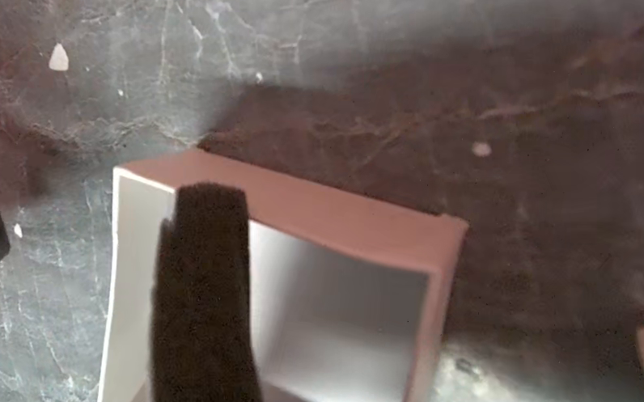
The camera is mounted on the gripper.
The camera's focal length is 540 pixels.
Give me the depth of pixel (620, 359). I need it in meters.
approximately 0.125 m
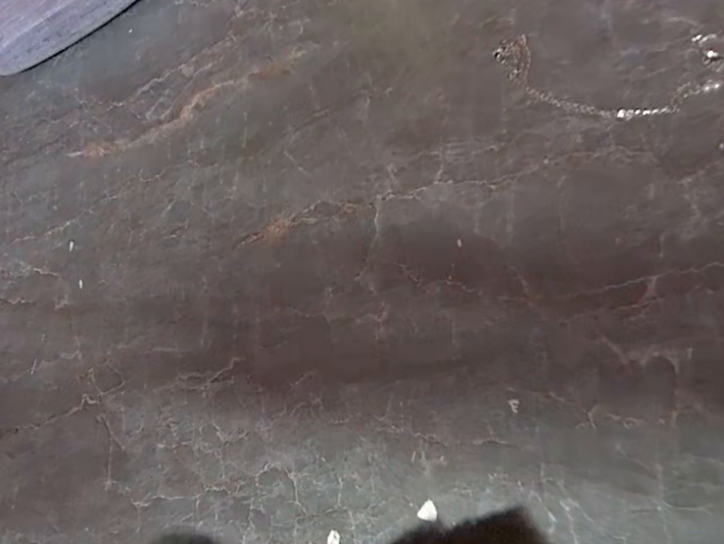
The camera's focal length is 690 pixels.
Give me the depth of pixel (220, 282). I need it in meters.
approximately 0.395 m
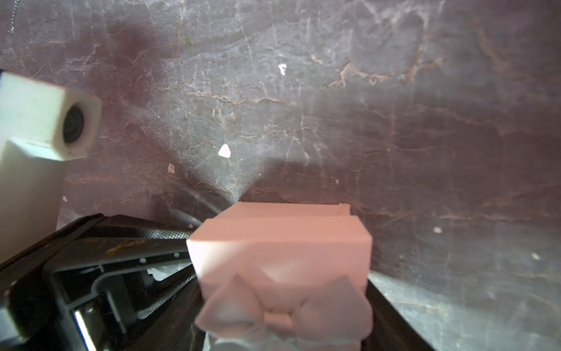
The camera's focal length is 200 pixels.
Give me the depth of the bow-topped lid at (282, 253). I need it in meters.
approximately 0.075 m
